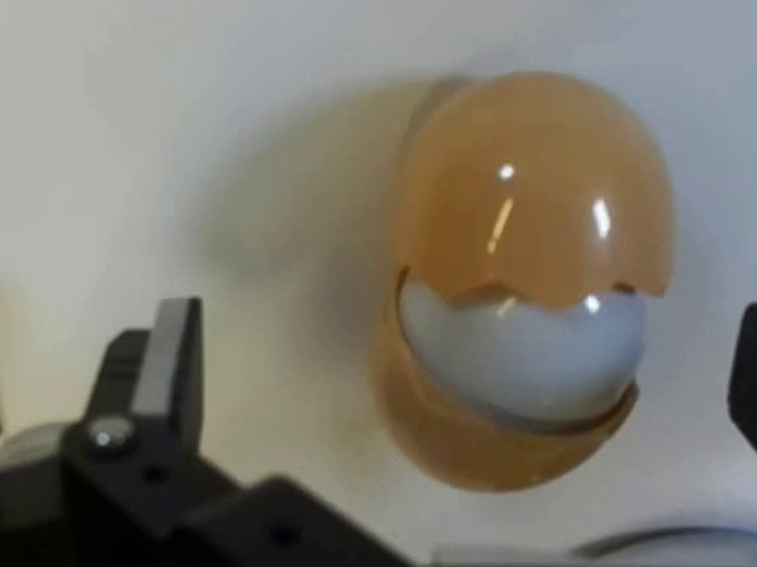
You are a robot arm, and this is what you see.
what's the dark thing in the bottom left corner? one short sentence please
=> it's part of the black gripper.
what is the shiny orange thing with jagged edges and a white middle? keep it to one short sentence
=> it looks like a toy egg with a cracked shell.
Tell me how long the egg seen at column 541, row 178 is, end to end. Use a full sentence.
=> Along its longest axis, the egg seen at column 541, row 178 measures 67 mm.
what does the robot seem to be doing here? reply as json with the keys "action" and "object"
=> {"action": "reaching to grasp", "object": "toy egg"}
